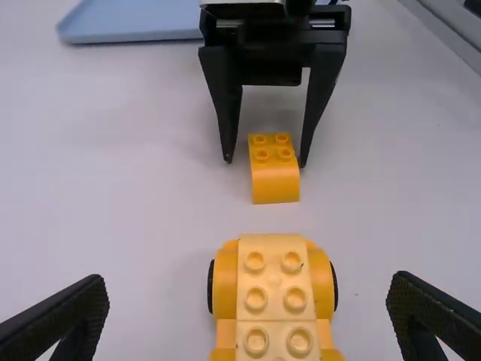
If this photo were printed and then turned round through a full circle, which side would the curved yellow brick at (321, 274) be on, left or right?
Right.
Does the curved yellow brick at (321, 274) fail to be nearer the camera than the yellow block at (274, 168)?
No.
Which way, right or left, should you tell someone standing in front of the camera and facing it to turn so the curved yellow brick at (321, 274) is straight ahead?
Left.
